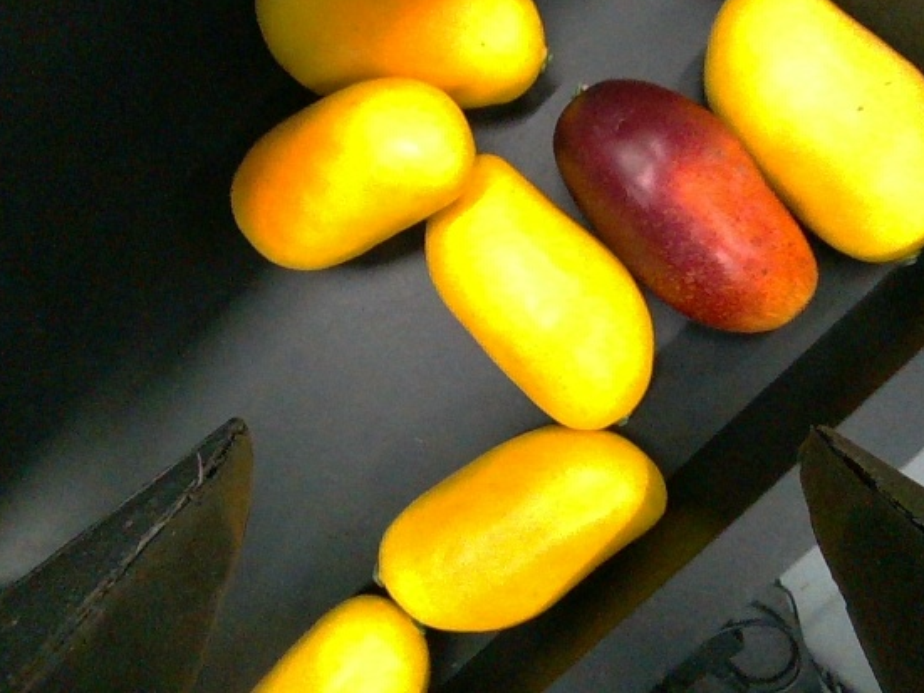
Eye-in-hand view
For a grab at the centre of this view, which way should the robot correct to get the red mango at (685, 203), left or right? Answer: right
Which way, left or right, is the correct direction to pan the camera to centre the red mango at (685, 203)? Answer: right
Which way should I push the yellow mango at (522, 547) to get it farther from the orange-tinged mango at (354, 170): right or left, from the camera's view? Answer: right
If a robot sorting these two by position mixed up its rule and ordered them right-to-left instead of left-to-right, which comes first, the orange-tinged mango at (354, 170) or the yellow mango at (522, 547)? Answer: the yellow mango
